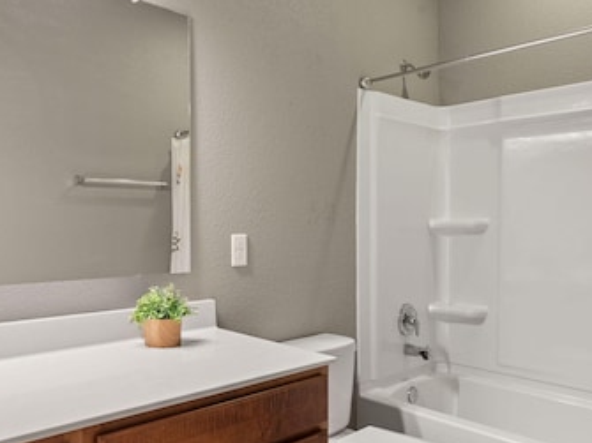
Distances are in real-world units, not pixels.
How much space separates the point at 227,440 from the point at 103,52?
1.21 metres

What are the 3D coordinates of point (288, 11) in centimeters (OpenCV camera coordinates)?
(-4, -84, 227)

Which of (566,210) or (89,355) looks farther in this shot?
(566,210)

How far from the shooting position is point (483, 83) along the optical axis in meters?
3.05

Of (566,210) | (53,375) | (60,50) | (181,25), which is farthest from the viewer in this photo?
(566,210)

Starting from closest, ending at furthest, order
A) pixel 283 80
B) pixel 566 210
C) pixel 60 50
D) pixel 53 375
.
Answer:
pixel 53 375 → pixel 60 50 → pixel 283 80 → pixel 566 210

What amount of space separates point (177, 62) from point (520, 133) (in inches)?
69.7

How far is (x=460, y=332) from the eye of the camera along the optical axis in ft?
9.87

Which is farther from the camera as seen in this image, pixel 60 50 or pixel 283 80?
pixel 283 80

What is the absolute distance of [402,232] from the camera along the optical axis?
2791 mm

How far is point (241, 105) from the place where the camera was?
2077mm

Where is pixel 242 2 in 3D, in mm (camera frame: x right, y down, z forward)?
(-207, -821, 2099)

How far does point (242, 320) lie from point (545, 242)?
1526 millimetres

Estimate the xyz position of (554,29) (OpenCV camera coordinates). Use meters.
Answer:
(1.17, -0.89, 2.85)

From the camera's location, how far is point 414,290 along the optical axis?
2.86 meters

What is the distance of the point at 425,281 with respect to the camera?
294 centimetres

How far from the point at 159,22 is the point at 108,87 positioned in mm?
300

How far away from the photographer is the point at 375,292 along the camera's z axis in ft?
8.56

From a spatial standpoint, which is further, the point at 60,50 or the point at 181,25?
the point at 181,25

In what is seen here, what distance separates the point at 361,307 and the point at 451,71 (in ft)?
4.67

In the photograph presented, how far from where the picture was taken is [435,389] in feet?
9.37

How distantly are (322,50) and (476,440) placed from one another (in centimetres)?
167

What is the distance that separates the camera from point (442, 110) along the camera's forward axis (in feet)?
10.1
